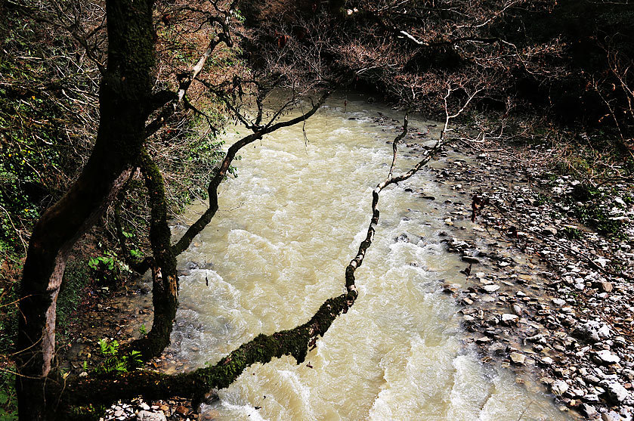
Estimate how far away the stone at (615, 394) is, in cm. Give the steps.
Opposite edges: (606, 393), (629, 393)
Real size ~ 28.8 cm
Size in pixels = 629 - 606 = 23 px
Focal length ~ 390 px
Distance = focal length * real size / size in pixels = 390 * 28.8 / 23 = 488.3 cm
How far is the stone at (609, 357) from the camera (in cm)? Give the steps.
Opposite edges: (596, 357), (619, 357)
Real size ~ 30.4 cm
Size in pixels = 619 - 596 = 23 px
Distance = focal length * real size / size in pixels = 390 * 30.4 / 23 = 515.5 cm
